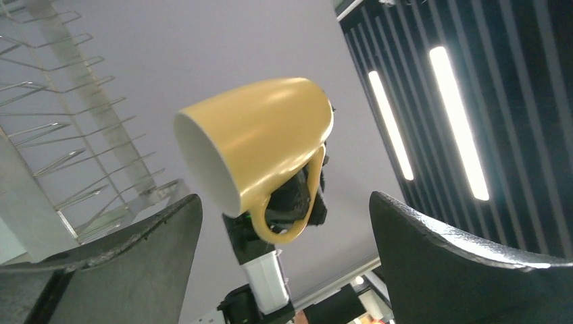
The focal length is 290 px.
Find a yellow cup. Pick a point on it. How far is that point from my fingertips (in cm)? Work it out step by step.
Where the fingertips would meet: pixel (285, 197), depth ~ 14.9 cm
Yellow cup: pixel (251, 134), depth ~ 18.1 cm
Ahead = object depth - fingertip depth = 18.1 - 14.9 = 3.2 cm
Right of the fingertips ~ -2.1 cm
Down from the fingertips ~ -3.5 cm
Total distance = sqrt(ahead**2 + right**2 + down**2) = sqrt(3.2**2 + (-2.1)**2 + (-3.5)**2) = 5.2 cm
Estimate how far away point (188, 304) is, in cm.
84.7
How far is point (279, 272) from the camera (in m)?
0.475
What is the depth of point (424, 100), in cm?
237.5
